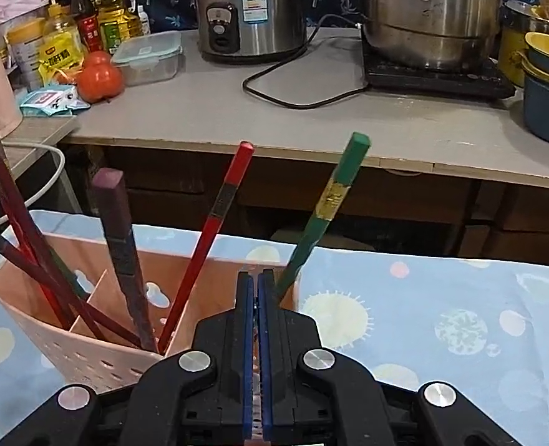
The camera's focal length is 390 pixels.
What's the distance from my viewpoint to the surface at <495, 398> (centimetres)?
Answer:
25.5 cm.
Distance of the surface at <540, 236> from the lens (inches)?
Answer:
The depth is 24.9 in.
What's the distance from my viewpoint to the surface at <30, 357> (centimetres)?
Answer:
Estimated at 30.6 cm.
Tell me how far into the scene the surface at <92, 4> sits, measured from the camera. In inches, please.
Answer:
About 31.3 in from the camera.
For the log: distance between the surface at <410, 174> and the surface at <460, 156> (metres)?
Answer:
Somewhere around 0.121 m.
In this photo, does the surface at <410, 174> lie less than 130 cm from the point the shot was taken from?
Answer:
Yes
